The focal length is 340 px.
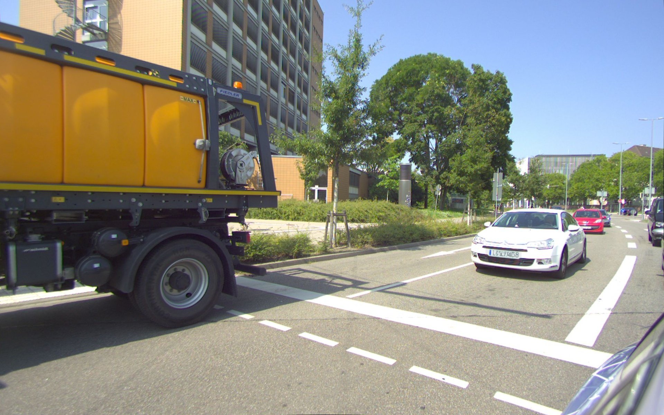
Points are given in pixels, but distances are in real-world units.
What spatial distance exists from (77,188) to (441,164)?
156 feet

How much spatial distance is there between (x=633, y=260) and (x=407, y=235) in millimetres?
6521

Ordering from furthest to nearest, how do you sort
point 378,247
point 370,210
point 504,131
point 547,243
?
point 504,131 → point 370,210 → point 378,247 → point 547,243

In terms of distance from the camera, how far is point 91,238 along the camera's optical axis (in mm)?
3846

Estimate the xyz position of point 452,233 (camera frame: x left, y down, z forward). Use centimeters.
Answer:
(-591, 138, 1625)

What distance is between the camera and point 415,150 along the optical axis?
41.0 m

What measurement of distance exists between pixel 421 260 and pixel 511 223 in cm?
269

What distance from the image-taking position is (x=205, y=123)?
6704mm

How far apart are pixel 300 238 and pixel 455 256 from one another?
4594 millimetres

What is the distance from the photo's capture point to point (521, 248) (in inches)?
284

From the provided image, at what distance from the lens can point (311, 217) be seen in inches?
894

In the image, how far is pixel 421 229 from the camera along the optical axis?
45.9ft

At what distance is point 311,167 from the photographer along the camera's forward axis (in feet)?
37.7

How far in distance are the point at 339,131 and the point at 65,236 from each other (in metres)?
7.57

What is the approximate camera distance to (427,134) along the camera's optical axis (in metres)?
40.3

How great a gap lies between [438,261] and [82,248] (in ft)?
25.9

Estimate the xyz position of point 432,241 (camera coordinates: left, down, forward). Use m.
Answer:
(-4.24, 1.48, 13.86)

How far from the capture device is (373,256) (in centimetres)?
988

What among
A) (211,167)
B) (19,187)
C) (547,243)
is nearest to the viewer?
(19,187)

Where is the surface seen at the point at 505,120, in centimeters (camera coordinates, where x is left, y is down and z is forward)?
(-1821, -817, 3508)

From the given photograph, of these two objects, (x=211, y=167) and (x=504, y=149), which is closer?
(x=211, y=167)

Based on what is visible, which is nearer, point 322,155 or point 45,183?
point 45,183

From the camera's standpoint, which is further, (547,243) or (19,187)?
(547,243)
